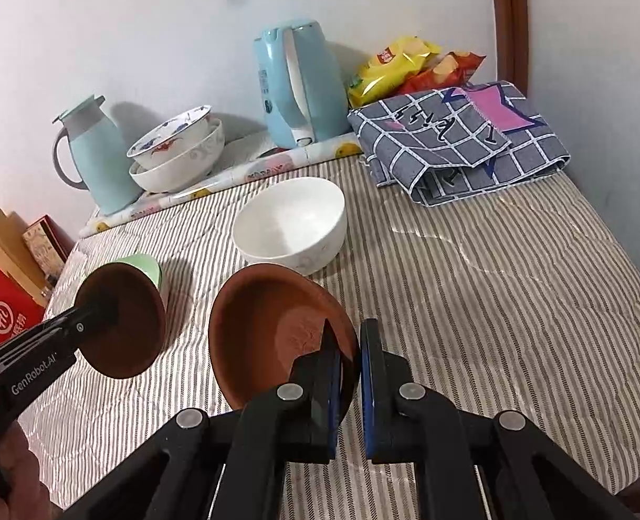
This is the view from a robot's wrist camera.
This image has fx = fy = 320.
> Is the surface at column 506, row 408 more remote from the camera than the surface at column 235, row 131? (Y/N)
N.
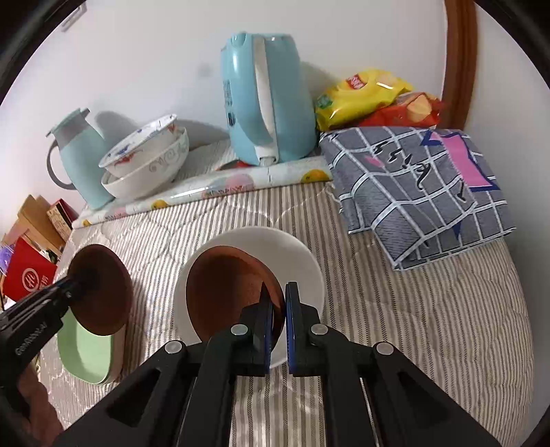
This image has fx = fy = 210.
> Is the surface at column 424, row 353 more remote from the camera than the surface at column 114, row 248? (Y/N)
N.
